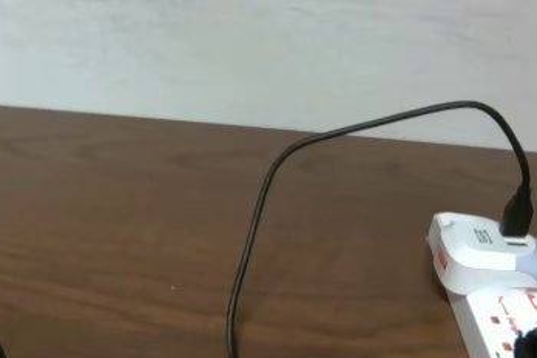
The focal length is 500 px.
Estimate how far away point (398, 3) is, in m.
0.54
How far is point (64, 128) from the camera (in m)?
0.59
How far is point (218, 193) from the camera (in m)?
0.48
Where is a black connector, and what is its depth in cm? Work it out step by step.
Pixel: (516, 221)
Edges: (512, 236), (524, 185)
Size in pixels = √((524 - 512)² + (236 - 185)²) = 52 px
Real size ≈ 3.6 cm
Distance = focal length · real size / size in pixels = 500 · 3.6 / 52 = 34.6 cm
